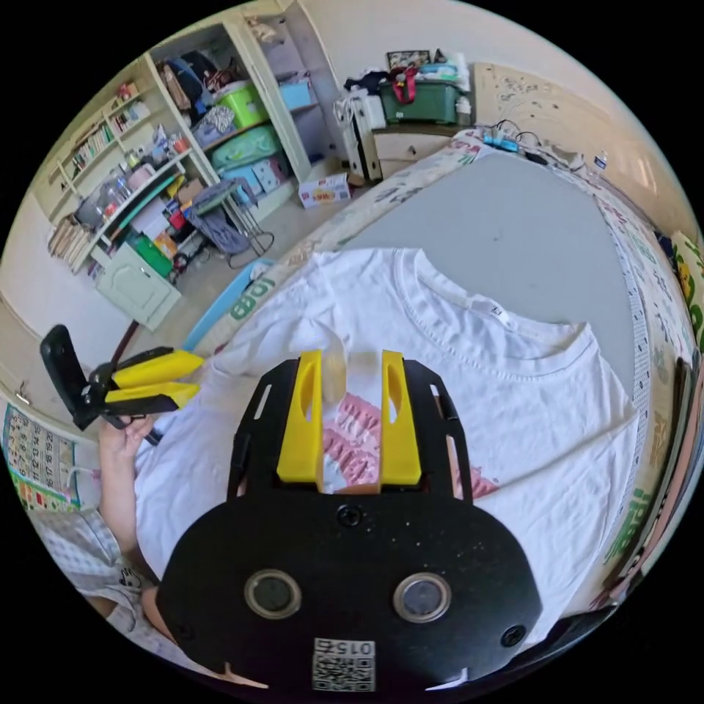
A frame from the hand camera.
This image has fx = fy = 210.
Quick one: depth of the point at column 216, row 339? Around 45.3 cm.
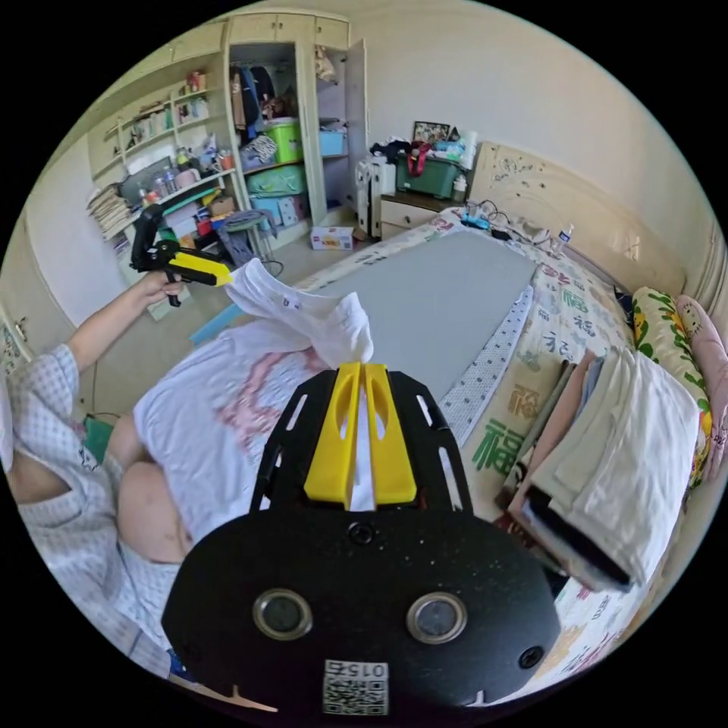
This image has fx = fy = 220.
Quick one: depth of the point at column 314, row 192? Around 257.0 cm.
